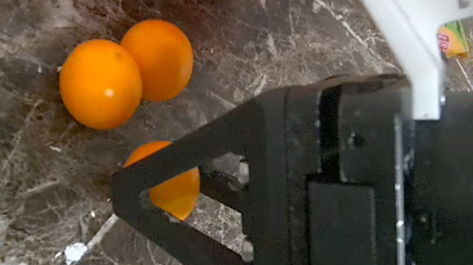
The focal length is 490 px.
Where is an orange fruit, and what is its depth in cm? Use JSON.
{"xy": [159, 45], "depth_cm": 20.6}
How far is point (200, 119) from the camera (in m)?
0.252
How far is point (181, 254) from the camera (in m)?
0.162
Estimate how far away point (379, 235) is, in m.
0.111
